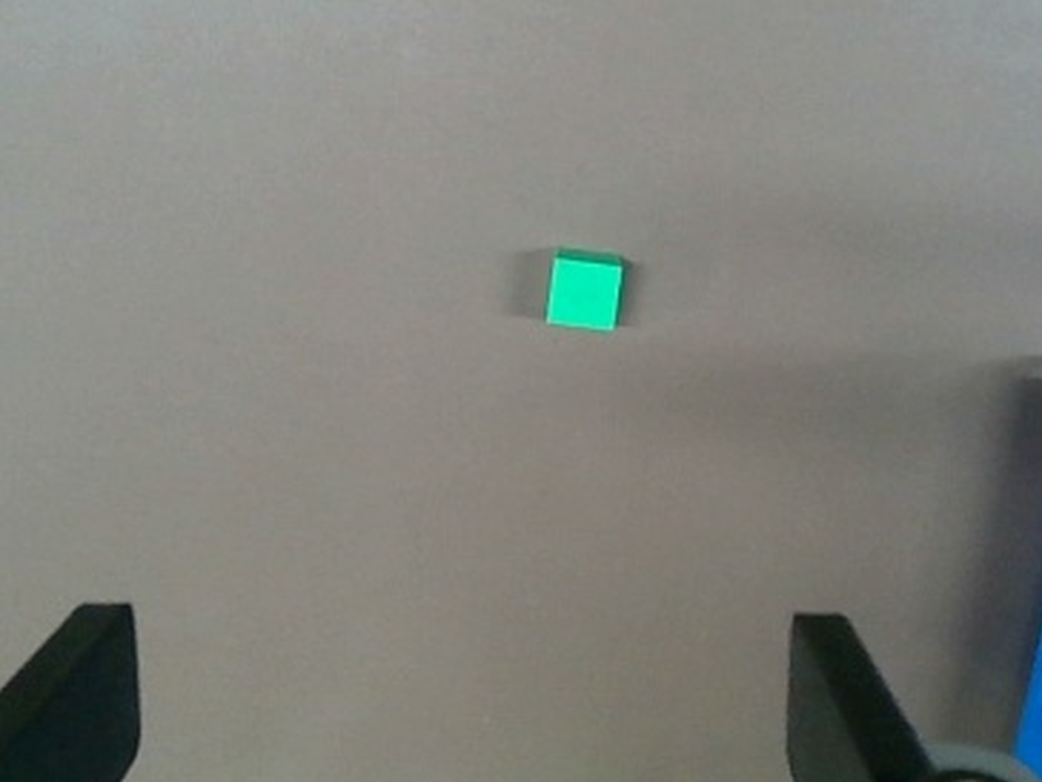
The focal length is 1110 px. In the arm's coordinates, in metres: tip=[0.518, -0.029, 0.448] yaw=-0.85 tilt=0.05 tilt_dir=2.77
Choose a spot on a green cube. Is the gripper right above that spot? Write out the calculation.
Green cube: at (585, 293)
Where the gripper would land: (550, 295)
Gap right in the image: about 0.019 m
Gap up in the image: about 0.001 m
Image right, in the arm's axes = (cos(yaw), sin(yaw)) = (cos(-0.85), sin(-0.85)) = (0.660, -0.751)
Image up, in the arm's axes = (-sin(yaw), cos(yaw)) = (0.751, 0.660)
Move = gap right * image right + gap up * image up = 0.019 * (0.660, -0.751) + 0.001 * (0.751, 0.660) = (0.013, -0.014) m
New position = tip + move = (0.518, -0.029) + (0.013, -0.014) = (0.531, -0.043) m
Length of the move = sqrt(0.013^2 + (-0.014)^2) = 0.019 m
Lined up (within 0.02 m)? 0.019 < 0.02, so yes
